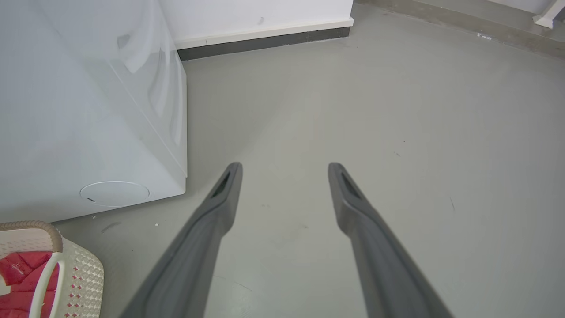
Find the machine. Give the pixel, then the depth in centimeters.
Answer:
(88,110), 26.6 centimeters

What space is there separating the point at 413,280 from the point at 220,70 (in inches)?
34.37

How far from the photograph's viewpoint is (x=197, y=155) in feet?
1.94

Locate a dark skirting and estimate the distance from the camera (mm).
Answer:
[265, 42], 864 mm

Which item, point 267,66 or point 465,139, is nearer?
point 465,139

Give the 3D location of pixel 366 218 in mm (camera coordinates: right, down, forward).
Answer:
(32, 24, 82)

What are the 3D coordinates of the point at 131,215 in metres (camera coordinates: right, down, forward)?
(-0.343, 0.138, 0.495)

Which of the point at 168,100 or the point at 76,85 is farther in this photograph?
the point at 168,100

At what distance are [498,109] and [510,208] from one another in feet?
1.24

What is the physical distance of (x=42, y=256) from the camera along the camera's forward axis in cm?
39.2

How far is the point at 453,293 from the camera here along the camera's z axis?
0.41 meters

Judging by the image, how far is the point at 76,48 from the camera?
0.722ft

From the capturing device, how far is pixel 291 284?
1.381ft

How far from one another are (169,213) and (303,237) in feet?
1.02

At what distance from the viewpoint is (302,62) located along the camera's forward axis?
831 millimetres

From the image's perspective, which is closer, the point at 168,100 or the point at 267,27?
the point at 168,100

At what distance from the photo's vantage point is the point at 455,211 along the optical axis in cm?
50.0

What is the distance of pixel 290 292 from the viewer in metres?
0.41

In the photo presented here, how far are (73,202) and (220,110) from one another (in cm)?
42.3
